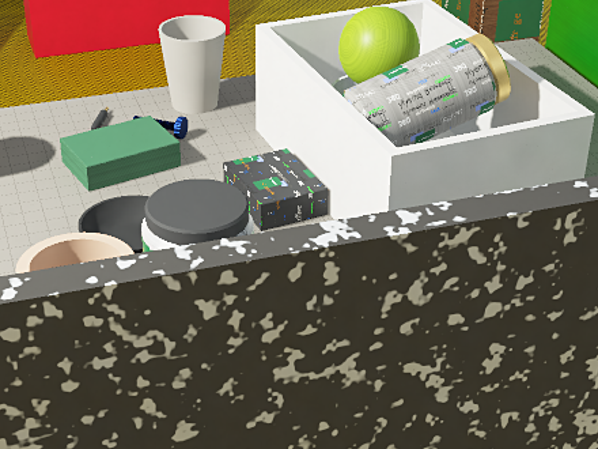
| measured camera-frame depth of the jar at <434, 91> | 1029mm |
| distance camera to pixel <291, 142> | 1155mm |
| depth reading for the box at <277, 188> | 1081mm |
